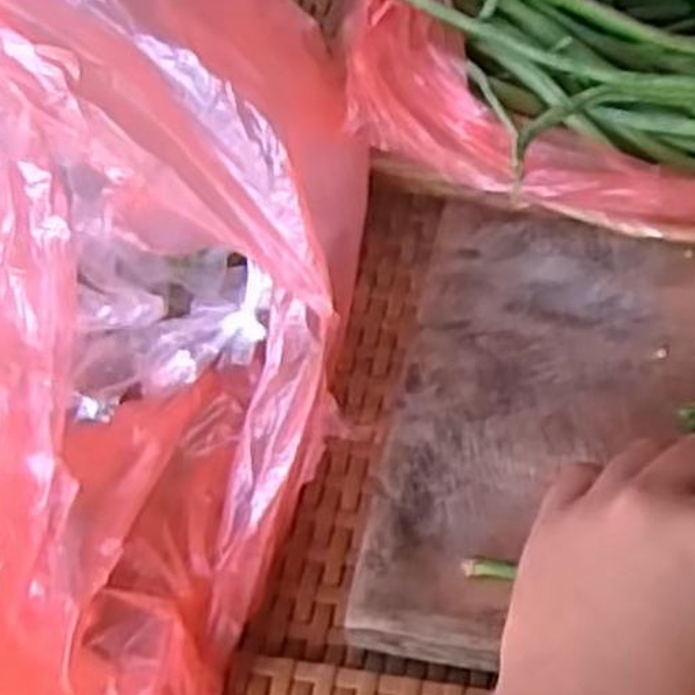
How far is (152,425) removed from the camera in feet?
1.433

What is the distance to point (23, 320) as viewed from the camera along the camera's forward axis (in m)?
0.425

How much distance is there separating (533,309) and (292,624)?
0.183 m

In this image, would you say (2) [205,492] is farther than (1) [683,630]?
Yes

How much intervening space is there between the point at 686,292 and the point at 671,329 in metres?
0.022

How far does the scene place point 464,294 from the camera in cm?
49.0

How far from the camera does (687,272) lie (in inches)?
19.07

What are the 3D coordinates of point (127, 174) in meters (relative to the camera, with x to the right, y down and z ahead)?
(-0.076, -0.060, 0.373)

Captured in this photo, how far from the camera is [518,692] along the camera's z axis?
360 millimetres

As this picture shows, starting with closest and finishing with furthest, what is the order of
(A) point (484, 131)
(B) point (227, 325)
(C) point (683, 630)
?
(C) point (683, 630)
(A) point (484, 131)
(B) point (227, 325)

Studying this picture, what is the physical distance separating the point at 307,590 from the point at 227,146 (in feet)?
0.651

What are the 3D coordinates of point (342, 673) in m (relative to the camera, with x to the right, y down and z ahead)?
(-0.002, 0.137, 0.429)

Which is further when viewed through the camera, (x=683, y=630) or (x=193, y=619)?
(x=193, y=619)

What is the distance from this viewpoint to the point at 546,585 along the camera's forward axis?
1.228 feet

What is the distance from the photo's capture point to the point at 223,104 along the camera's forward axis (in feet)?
1.222

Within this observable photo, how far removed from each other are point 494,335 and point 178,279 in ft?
0.491

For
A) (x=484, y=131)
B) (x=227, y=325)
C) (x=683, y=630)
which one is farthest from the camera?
(x=227, y=325)

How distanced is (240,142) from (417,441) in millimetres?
152

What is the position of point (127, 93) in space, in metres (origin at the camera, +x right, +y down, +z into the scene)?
(-0.081, -0.095, 0.403)

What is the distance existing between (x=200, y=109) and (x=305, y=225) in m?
0.055

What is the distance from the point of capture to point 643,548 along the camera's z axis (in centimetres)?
35.1

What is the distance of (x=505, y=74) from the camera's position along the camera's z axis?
1.436 feet
